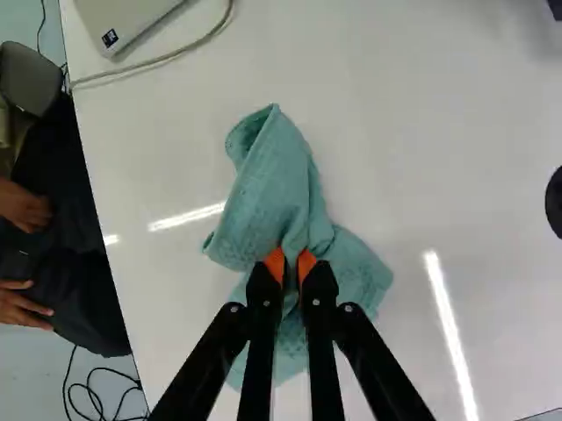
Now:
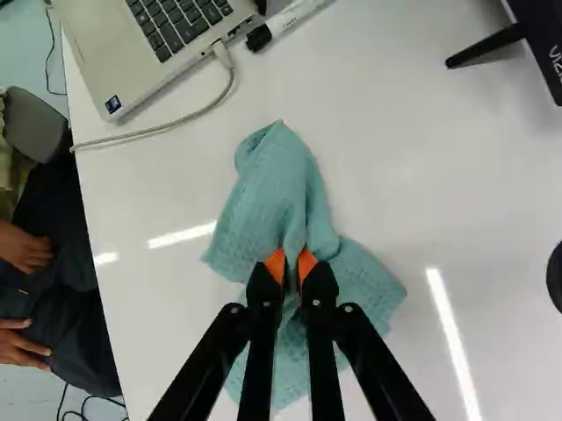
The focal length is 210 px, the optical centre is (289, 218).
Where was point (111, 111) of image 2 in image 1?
[108, 45]
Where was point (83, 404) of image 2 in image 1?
[89, 376]
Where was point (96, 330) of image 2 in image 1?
[98, 292]
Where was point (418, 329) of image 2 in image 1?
[418, 256]
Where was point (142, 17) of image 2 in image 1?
out of view
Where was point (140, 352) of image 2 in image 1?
[141, 284]
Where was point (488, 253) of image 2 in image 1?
[490, 181]
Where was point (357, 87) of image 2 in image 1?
[362, 14]
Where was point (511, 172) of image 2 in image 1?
[516, 100]
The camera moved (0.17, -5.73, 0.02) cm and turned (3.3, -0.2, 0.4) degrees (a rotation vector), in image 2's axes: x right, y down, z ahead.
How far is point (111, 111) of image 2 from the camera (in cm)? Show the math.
In image 1: (108, 45)
Lens distortion: too large to triangulate
Depth by eye ≈ 24.0 cm
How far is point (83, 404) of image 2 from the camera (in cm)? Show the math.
In image 1: (89, 376)
Lens distortion: too large to triangulate
Depth by eye ≈ 110.3 cm
